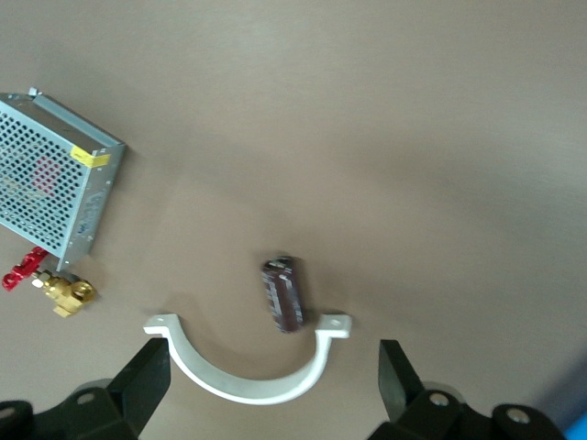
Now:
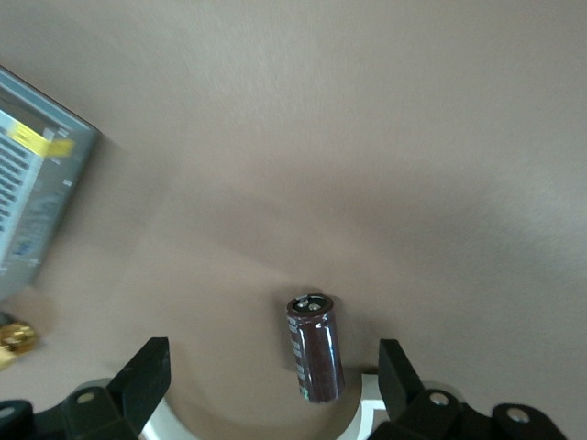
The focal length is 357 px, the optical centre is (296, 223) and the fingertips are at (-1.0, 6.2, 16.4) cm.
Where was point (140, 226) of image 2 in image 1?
[161, 209]
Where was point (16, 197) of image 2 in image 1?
[76, 194]
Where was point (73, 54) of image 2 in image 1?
[106, 92]
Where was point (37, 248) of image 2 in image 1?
[90, 228]
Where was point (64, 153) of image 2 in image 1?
[104, 163]
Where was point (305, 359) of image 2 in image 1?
[277, 302]
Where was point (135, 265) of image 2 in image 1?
[158, 238]
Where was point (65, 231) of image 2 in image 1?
[109, 215]
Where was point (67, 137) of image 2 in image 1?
[105, 151]
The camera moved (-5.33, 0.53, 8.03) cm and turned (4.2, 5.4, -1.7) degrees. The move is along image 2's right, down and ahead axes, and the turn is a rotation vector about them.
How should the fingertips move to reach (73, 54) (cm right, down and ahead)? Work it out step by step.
In image 1: (106, 92)
Lens distortion: small
Without the rotation = (106, 92) rotated by (-4.2, -5.4, 1.7) degrees = (70, 108)
Shift in y = 108 - 54 = 54 px
Pixels from centre = 108 - 223 = -115 px
Depth = (focal length * move down - pixels from centre * move ahead) / shift = (357 * 0.53 - (-115) * 8.03) / 54 = (189.21 - (-923.45)) / 54 = 1112.66 / 54 = 20.6 cm
Right of the camera: about -13.0 cm
Down from the camera: about -9.9 cm
From the fingertips = (right, down, depth) - fingertips = (-13.0, -9.9, 20.6) - (-1.0, 6.2, 16.4) = (-12.0, -16.1, 4.2) cm
Would the fingertips close on that exact spot? no
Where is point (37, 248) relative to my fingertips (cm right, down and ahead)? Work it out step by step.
In image 1: (90, 228)
Lens distortion: small
Without the rotation = (90, 228) rotated by (-4.2, -5.4, 1.7) degrees = (41, 248)
Shift in x = 41 - 37 = 4 px, too small to triangulate
Estimated depth: about 23.5 cm
Right of the camera: about -17.3 cm
Down from the camera: about 1.7 cm
From the fingertips = (right, down, depth) - fingertips = (-17.3, 1.7, 23.5) - (-1.0, 6.2, 16.4) = (-16.3, -4.5, 7.1) cm
Would the fingertips close on that exact spot? no
